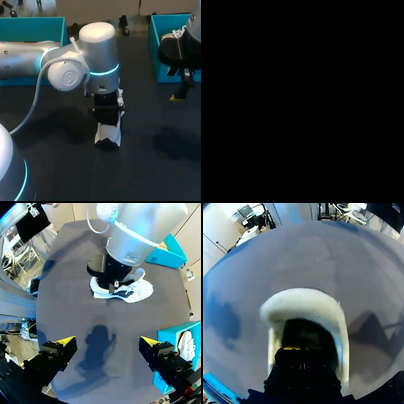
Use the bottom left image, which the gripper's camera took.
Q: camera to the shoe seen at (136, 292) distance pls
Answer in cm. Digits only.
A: 34.8
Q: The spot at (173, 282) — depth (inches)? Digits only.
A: 16.6
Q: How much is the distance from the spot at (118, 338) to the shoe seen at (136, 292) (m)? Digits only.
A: 0.220
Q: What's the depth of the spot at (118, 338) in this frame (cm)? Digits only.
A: 36.9
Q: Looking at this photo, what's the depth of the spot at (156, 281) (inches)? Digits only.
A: 16.6
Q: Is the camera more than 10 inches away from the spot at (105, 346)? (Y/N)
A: Y.
